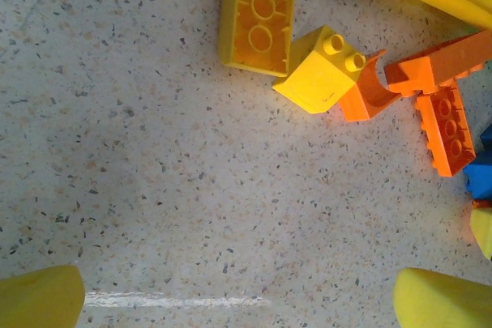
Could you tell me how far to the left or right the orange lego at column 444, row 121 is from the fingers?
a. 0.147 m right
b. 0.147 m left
a.
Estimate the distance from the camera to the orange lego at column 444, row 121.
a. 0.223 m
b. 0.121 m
a.
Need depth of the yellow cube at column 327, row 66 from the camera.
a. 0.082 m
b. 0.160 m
b.
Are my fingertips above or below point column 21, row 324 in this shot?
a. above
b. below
a.
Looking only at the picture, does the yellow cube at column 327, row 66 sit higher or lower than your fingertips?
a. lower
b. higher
b.
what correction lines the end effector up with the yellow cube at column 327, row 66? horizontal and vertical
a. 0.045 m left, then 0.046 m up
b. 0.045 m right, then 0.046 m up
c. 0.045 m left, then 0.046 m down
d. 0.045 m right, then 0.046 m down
b.
